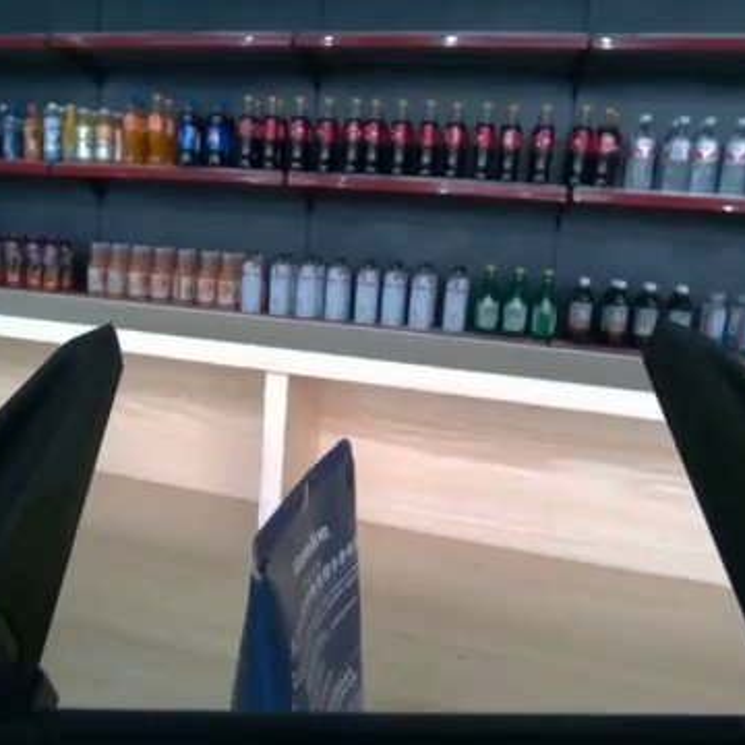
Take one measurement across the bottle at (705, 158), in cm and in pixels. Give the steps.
Real span ≈ 20.1 cm
Edge pixels: (702, 192), (710, 116)
Span in the image = √((710 − 702)² + (192 − 116)²) = 76 px
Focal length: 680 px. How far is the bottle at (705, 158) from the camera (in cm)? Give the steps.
Distance = focal length × real span ÷ span in the image = 680 × 20.1 ÷ 76 = 179.8 cm
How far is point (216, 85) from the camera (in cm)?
219.5
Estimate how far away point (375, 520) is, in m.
0.625
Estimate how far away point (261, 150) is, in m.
2.093
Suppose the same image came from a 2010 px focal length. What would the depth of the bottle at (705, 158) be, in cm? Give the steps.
Distance = focal length × real span ÷ span in the image = 2010 × 20.1 ÷ 76 = 531.6 cm
